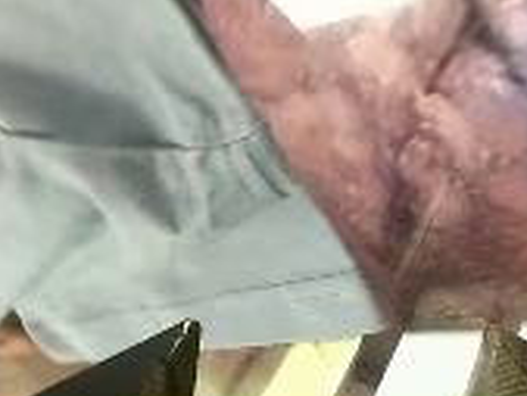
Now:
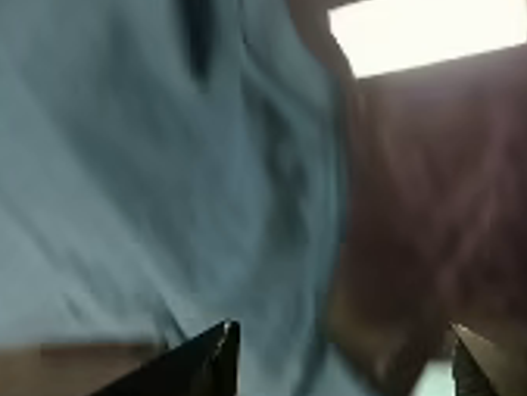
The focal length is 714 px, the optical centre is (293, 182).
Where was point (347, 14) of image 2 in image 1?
moved
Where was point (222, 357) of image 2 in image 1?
on the gripper
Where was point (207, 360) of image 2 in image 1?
on the gripper
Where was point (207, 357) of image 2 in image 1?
on the gripper
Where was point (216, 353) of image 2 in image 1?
on the gripper
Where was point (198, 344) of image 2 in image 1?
on the gripper
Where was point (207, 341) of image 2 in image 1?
on the gripper
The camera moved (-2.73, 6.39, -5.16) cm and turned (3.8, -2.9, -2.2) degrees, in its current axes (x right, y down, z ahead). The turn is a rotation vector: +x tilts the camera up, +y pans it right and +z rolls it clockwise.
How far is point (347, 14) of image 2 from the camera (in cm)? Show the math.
In image 1: it moved, so can't triangulate
Depth ≈ 29.3 cm
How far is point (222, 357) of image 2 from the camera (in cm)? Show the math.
In image 1: it moves with the camera, so can't triangulate
Depth ≈ 17.7 cm
